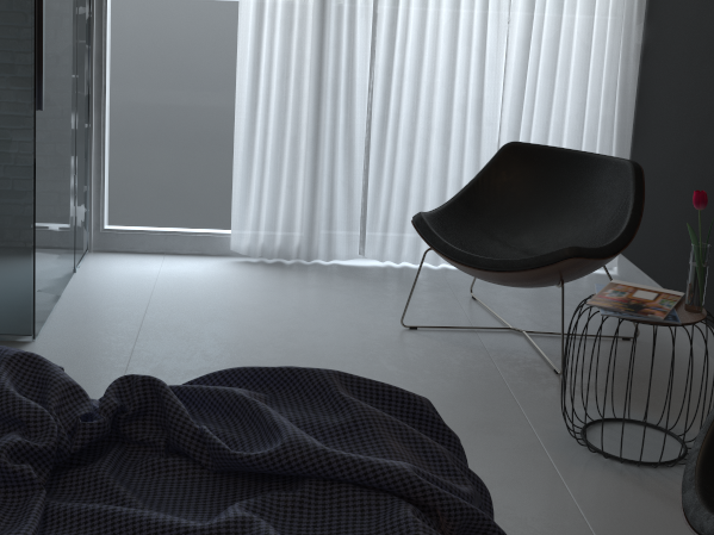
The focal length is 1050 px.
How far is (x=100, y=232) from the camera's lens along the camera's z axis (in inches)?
193

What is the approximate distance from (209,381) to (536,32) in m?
3.22

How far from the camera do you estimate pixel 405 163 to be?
485cm

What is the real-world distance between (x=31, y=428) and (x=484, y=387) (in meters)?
2.13

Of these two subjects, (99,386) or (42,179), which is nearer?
(99,386)

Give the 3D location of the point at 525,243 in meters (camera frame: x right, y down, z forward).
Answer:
(0.67, -0.10, 4.24)

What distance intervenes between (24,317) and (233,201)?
1.34 metres

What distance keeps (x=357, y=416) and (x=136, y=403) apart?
380mm

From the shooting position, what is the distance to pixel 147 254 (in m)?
4.92

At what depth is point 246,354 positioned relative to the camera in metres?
3.78

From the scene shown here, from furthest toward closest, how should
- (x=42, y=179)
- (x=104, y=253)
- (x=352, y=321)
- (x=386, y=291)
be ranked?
(x=104, y=253), (x=386, y=291), (x=352, y=321), (x=42, y=179)

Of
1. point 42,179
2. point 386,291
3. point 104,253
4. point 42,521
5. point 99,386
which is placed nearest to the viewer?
point 42,521

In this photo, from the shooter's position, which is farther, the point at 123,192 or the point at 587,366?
the point at 123,192

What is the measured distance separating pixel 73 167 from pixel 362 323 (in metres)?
1.39

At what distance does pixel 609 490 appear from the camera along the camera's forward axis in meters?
2.99

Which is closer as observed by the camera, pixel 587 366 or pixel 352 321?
pixel 587 366

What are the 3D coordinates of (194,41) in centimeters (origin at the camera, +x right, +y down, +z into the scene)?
(-74, -104, 474)

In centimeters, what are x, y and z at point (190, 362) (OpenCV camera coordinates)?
(-58, 33, 367)

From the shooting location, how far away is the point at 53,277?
4.06 m

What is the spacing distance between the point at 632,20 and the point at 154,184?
2328mm

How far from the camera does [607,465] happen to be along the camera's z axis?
3.14 meters

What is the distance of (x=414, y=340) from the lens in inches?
159

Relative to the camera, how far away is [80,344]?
3765 mm
